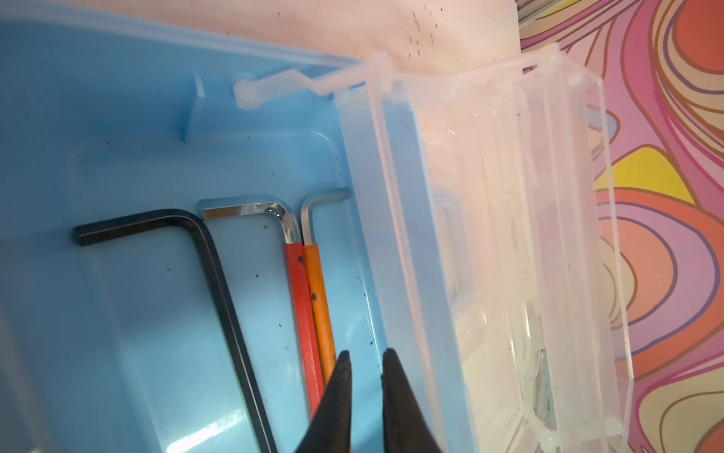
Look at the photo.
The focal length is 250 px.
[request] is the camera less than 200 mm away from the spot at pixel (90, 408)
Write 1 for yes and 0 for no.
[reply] 1
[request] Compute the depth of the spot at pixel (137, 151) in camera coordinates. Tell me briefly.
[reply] Looks like 117 mm.
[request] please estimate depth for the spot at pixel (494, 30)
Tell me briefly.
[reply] It's about 393 mm away.
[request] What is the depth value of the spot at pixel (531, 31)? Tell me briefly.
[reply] Around 507 mm.
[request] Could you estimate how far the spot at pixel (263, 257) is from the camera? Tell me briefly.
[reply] Looks like 152 mm.
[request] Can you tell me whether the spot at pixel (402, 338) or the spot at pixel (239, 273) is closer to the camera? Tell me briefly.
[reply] The spot at pixel (402, 338), by the look of it.
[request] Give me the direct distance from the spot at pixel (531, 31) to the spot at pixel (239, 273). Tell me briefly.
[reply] It's about 669 mm.
